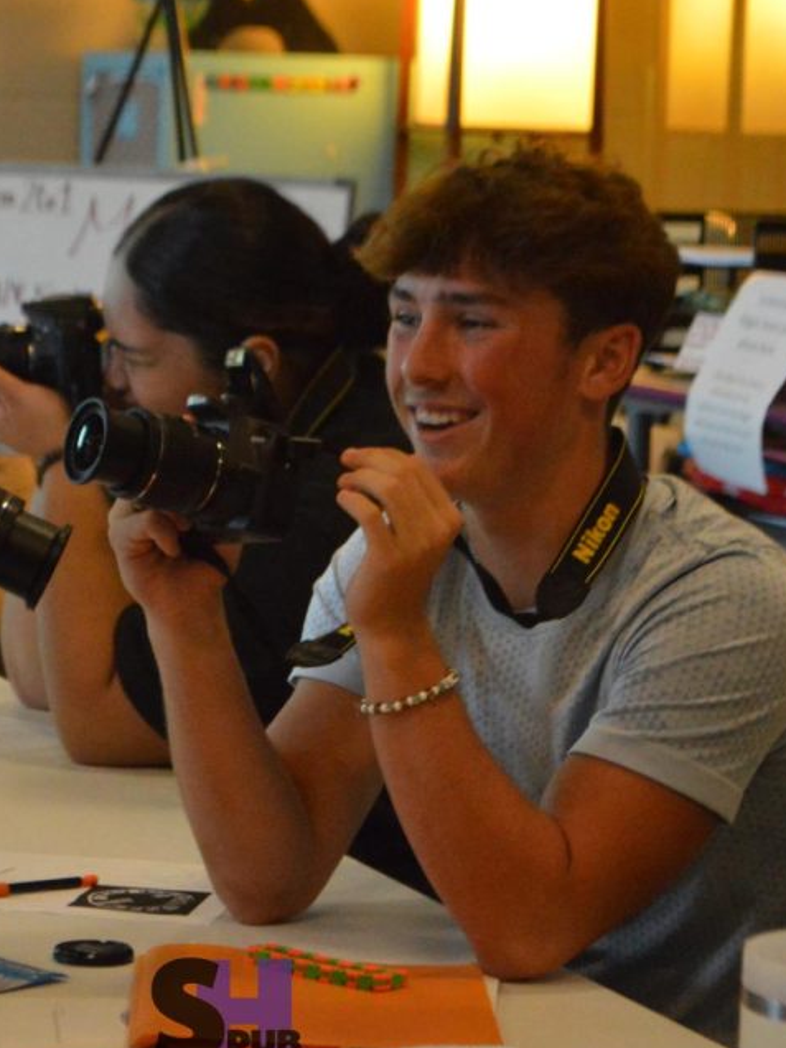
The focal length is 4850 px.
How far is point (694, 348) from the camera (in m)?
6.141
